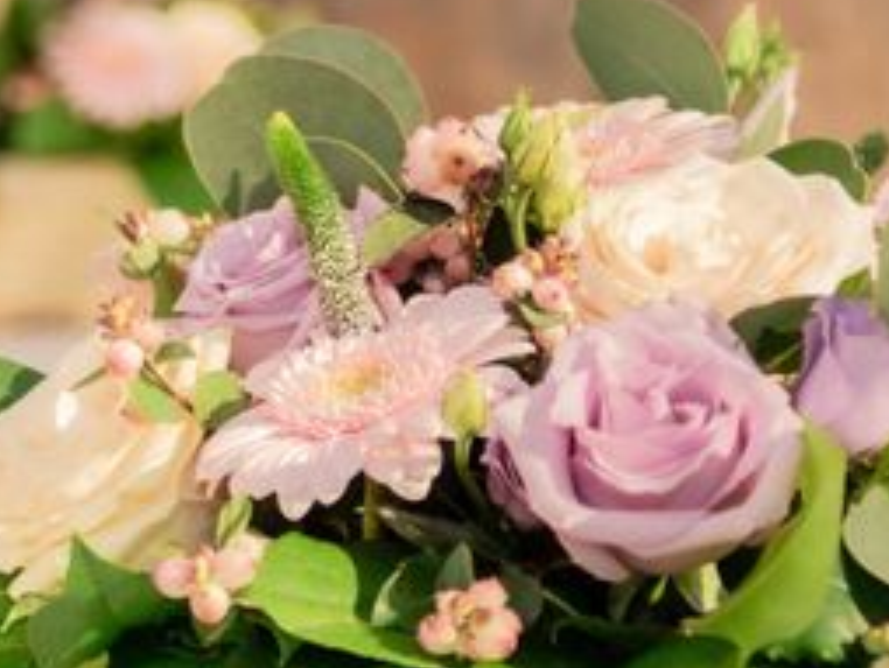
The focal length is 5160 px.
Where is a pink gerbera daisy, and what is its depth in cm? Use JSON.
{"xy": [362, 403], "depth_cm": 113.0}
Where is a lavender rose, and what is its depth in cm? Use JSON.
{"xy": [649, 445], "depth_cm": 109.8}
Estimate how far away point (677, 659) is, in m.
1.110
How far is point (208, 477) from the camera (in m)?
1.133
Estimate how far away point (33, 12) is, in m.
2.324
